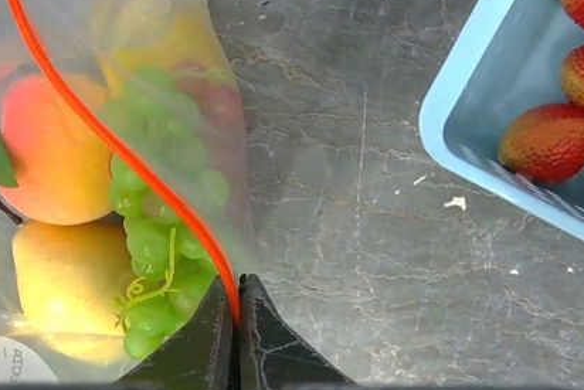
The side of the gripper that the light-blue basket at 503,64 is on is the right.
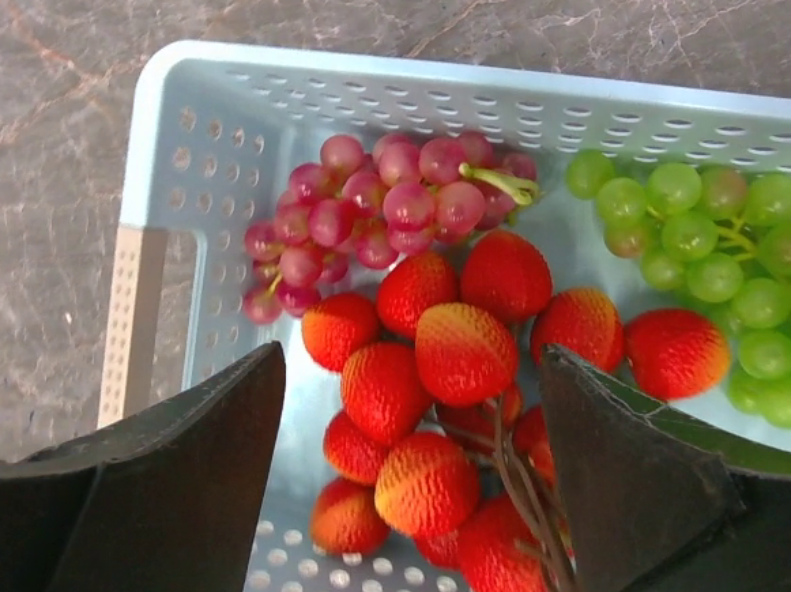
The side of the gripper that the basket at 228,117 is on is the left.
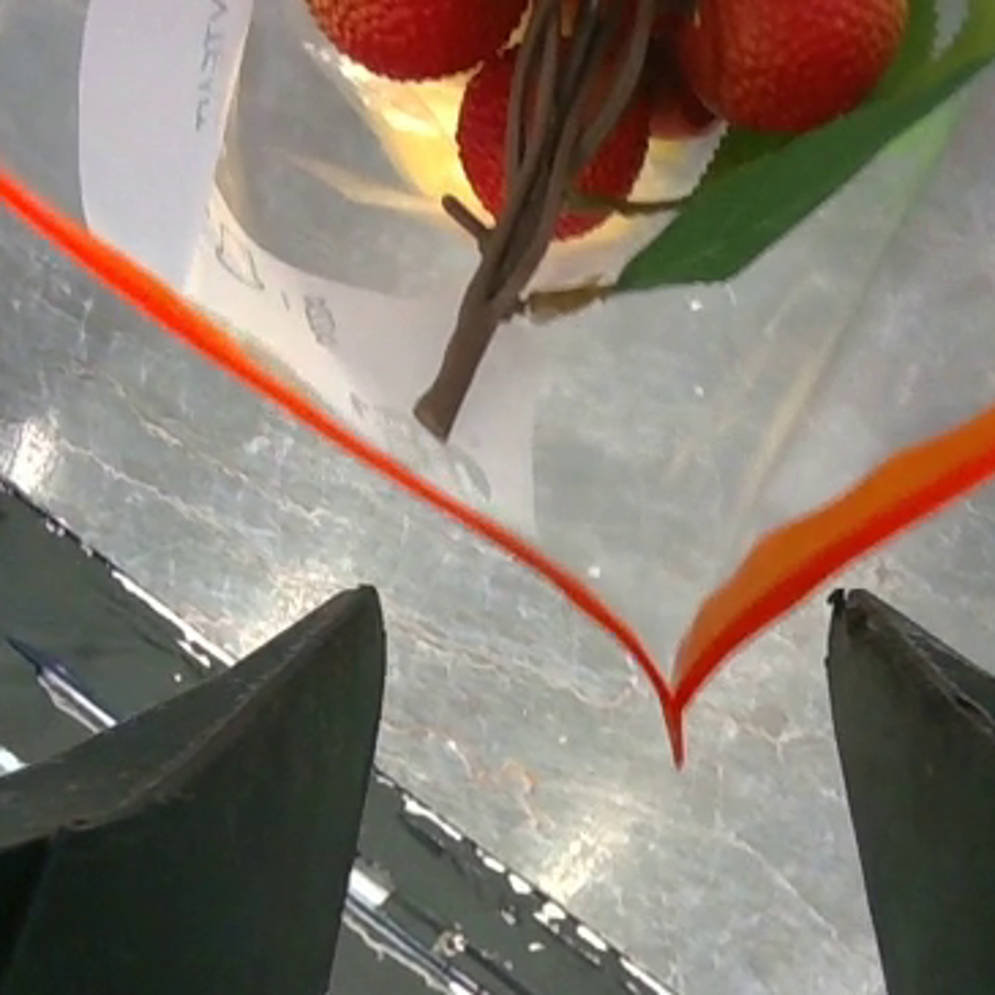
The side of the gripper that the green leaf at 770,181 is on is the right.
